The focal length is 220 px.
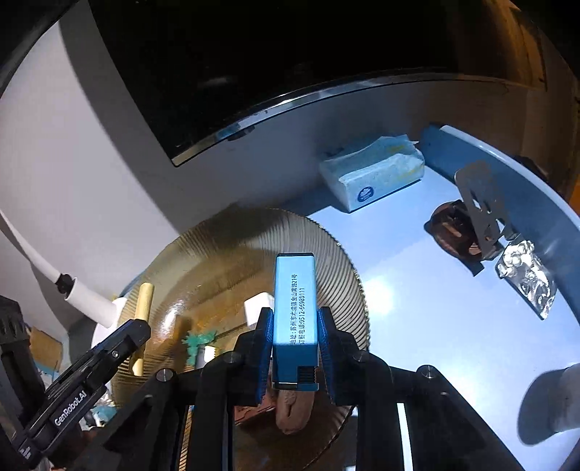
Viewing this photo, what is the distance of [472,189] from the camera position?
15.8 cm

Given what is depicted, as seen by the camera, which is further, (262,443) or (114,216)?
(114,216)

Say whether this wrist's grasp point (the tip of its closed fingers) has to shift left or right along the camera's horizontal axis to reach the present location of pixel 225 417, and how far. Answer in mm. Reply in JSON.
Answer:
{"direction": "left", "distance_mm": 21}

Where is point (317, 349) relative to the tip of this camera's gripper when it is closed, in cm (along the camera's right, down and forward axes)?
(1.2, 1.1, -2.3)

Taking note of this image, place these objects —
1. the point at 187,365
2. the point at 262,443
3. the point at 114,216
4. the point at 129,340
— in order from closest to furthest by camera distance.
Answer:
the point at 129,340 → the point at 262,443 → the point at 187,365 → the point at 114,216

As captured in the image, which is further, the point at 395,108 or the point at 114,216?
the point at 395,108

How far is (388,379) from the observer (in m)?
0.065

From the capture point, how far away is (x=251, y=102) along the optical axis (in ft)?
0.468

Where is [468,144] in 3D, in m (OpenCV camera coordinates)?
(0.227, -0.145, 0.192)

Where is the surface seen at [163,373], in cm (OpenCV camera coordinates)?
(-5.0, 4.6, 6.8)

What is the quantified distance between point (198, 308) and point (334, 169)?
0.817 feet

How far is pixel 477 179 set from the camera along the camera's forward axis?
15.8cm

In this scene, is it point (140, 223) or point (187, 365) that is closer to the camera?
point (187, 365)

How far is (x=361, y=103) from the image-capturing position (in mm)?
260

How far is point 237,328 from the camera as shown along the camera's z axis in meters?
0.232

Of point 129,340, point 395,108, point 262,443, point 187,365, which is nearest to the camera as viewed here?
point 129,340

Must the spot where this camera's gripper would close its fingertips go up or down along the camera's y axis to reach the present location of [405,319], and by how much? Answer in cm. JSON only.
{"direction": "down", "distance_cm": 2.2}

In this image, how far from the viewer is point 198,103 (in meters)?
0.130

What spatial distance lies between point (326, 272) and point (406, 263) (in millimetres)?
97

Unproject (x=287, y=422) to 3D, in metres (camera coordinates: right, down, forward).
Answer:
(-0.004, 0.125, 0.134)

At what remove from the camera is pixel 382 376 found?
0.217 feet

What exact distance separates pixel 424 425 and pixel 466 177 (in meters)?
0.212

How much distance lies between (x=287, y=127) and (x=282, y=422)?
1.068 ft

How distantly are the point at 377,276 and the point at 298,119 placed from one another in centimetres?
22.3

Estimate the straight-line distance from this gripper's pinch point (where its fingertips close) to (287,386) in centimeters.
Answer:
4.3

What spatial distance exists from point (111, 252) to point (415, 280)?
17.36 inches

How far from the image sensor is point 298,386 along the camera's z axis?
0.096 meters
